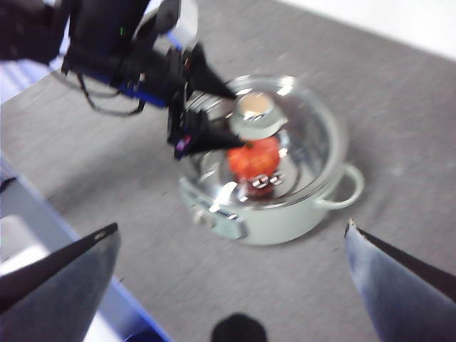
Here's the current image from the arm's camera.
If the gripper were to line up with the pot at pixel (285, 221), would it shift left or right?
For the pot at pixel (285, 221), it's right.
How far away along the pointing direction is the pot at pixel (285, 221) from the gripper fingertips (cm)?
About 24 centimetres along the axis.
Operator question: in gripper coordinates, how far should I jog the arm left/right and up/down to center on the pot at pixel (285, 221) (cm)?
Move the gripper 7 centimetres right and 14 centimetres down.
